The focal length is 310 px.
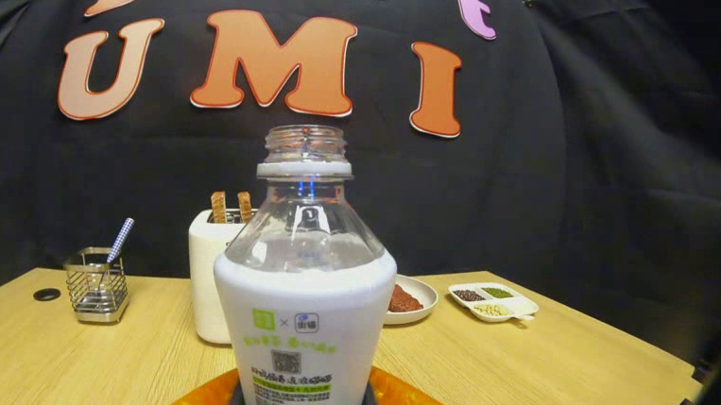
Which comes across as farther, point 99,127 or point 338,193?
point 99,127

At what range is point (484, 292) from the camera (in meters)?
0.513

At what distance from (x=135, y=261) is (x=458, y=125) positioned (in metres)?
0.825

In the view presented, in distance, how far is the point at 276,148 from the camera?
0.095 meters

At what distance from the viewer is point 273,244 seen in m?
0.083

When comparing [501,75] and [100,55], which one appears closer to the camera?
[100,55]

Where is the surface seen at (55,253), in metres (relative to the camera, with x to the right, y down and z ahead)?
(-0.667, 0.105, 0.426)

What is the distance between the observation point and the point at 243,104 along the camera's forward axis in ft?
1.787

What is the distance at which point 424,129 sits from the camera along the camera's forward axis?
2.294 ft

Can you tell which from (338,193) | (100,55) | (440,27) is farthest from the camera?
(440,27)

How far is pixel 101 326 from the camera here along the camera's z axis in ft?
0.803

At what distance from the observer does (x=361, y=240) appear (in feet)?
0.303

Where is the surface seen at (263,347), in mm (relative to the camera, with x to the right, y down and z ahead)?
(-27, 48, 77)

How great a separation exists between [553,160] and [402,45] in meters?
0.658

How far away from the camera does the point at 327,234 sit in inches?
3.44

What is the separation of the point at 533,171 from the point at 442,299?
64.5 cm

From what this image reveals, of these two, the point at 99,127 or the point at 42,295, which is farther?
the point at 99,127

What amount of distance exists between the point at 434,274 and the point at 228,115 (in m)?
0.622

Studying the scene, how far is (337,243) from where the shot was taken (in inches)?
3.42

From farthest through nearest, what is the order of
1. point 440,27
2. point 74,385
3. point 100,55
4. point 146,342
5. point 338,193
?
point 440,27 > point 100,55 > point 146,342 > point 74,385 > point 338,193

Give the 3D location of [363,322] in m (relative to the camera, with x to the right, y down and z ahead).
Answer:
(0.002, 0.039, 0.082)

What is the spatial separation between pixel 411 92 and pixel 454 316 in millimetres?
550

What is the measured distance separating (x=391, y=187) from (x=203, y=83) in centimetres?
46.2
